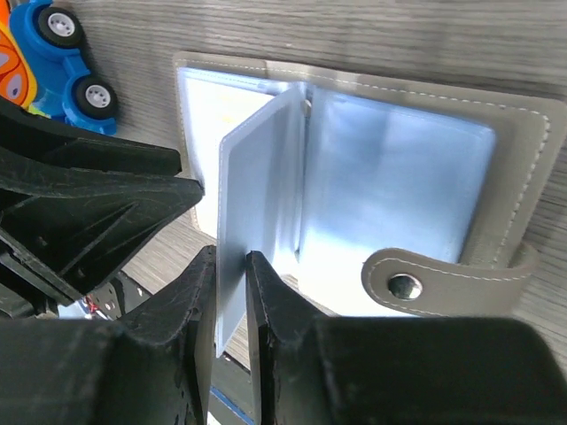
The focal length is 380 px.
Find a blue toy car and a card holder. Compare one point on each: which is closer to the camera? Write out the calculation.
Blue toy car: at (75, 97), depth ≈ 23.3 cm
Card holder: at (423, 157), depth ≈ 12.6 cm
Comparison: 12.6 < 23.3
Closer to the camera: card holder
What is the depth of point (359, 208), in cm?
15.0
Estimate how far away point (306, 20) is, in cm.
14.0
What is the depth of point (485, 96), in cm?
11.1
